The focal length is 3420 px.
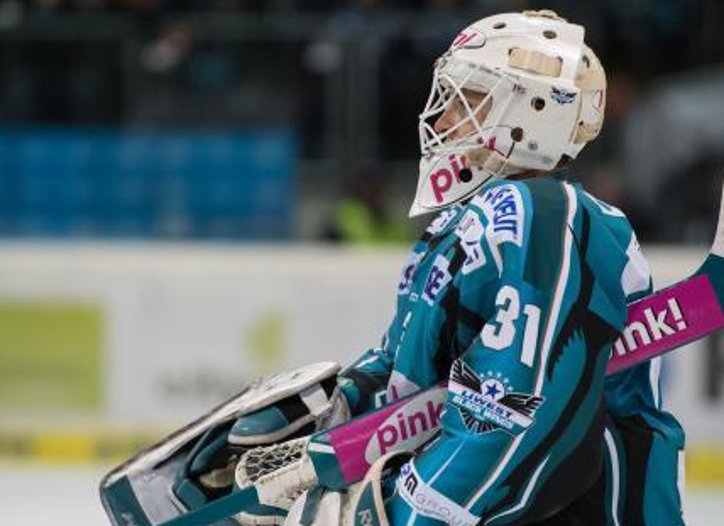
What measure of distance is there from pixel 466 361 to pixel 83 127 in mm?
12510

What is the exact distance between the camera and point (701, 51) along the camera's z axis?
55.9 feet

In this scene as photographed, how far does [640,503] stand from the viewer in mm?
4336

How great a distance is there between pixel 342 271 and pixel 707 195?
77.4 inches

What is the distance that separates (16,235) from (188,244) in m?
0.79

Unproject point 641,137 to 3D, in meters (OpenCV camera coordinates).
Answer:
(1.31, -0.58, 15.93)

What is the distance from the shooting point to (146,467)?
4848 mm

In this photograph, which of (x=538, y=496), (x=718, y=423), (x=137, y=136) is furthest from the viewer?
(x=137, y=136)

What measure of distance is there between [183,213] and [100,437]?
5.18 ft

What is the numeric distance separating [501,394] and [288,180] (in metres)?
12.2

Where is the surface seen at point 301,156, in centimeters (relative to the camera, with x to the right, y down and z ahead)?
(-29, -51, 1622)

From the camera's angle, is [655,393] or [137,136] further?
[137,136]

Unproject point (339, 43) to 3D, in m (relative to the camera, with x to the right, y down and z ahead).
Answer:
(-0.11, -1.04, 16.21)

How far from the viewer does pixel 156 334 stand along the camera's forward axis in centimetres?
1434

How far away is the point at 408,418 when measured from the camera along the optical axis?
4257 mm

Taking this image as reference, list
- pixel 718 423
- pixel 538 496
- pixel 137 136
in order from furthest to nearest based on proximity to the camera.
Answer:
pixel 137 136 → pixel 718 423 → pixel 538 496

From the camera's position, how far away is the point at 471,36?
4.53m

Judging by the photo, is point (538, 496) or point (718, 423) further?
point (718, 423)

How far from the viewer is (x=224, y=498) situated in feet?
14.7

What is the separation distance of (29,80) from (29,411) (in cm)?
271

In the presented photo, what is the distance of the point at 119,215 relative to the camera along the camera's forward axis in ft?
51.5

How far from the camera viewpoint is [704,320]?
165 inches
